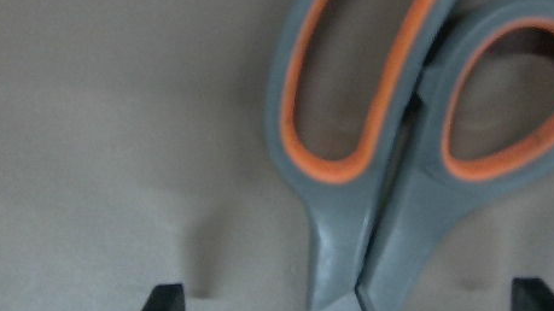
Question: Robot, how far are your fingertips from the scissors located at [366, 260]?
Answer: About 0.023 metres

